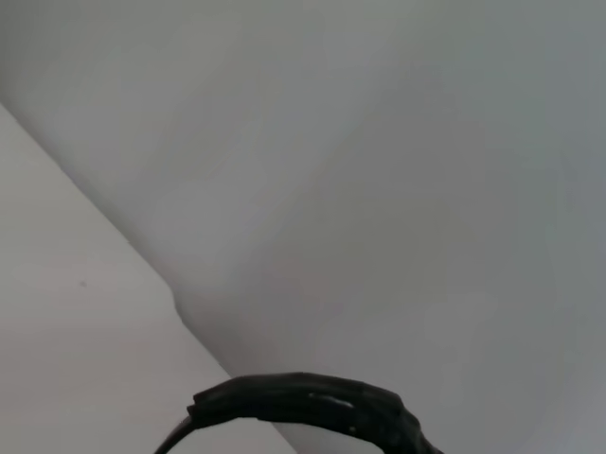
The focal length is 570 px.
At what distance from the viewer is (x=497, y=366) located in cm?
41.0

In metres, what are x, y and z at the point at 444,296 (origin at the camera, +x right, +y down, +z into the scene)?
(0.102, 0.051, 0.432)

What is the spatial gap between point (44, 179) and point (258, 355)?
30.2 cm

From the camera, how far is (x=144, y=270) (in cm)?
56.1

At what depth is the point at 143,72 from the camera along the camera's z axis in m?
0.62

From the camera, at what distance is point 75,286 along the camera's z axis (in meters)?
0.47

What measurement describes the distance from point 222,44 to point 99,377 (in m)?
0.33

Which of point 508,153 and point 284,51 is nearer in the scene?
point 508,153

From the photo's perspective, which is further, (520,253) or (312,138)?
(312,138)

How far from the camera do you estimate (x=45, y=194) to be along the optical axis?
1.913ft

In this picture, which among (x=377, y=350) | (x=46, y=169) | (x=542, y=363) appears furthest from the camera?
(x=46, y=169)

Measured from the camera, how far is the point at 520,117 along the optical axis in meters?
0.41

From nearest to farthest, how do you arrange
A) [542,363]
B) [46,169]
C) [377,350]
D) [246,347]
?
1. [542,363]
2. [377,350]
3. [246,347]
4. [46,169]

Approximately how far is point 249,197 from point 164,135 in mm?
131

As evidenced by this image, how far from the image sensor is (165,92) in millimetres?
599

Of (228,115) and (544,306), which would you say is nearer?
(544,306)

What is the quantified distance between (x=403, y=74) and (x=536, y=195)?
14.4 cm

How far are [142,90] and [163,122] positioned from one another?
0.164 ft

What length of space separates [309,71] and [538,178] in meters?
0.22

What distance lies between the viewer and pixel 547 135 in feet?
1.32

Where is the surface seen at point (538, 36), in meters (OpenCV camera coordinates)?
(0.163, -0.137, 0.413)

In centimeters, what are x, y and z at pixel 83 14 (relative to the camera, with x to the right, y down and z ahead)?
(-26.4, -25.0, 67.7)

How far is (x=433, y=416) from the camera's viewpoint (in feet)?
1.41
